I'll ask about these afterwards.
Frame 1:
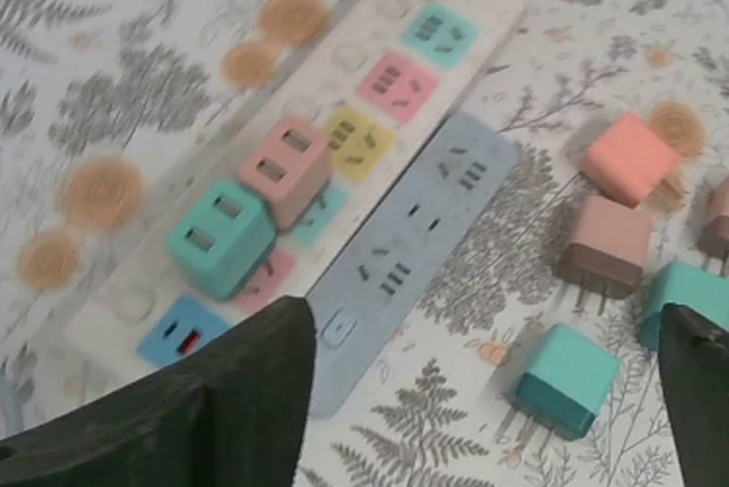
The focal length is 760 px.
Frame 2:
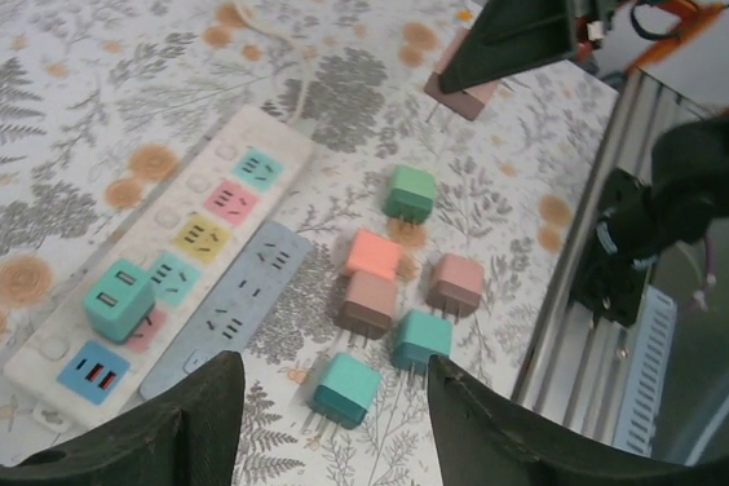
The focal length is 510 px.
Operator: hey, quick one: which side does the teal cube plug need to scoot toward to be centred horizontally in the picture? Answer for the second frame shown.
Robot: Right
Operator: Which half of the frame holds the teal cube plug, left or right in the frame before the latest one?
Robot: Right
